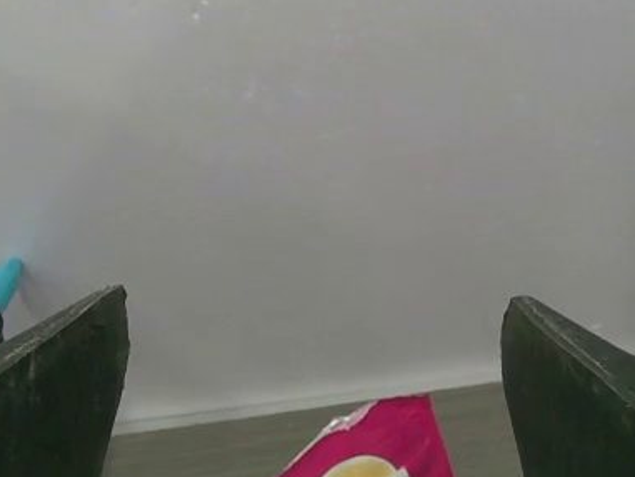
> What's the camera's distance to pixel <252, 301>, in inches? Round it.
31 inches
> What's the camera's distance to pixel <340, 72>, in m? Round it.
0.63 meters
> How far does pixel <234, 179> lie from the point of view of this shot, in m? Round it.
0.69 meters
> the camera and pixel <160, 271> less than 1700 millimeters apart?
yes
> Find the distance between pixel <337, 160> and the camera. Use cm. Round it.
68 centimeters
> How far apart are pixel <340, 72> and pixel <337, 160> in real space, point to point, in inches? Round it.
3 inches
